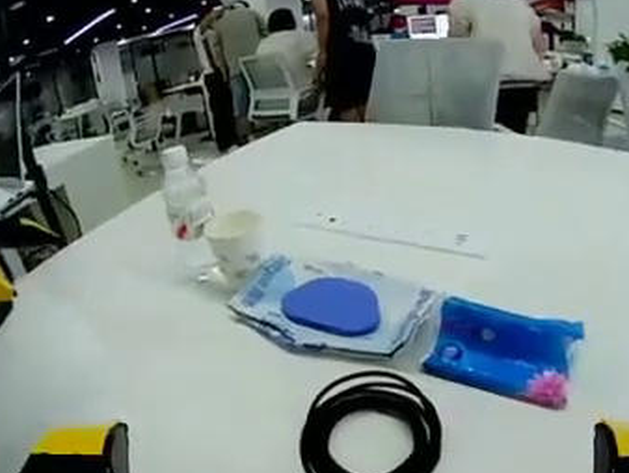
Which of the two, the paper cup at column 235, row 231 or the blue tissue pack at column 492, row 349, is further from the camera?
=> That would be the paper cup.
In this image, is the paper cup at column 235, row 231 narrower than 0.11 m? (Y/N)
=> Y
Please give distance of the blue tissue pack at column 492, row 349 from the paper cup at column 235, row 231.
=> Roughly 32.6 cm.
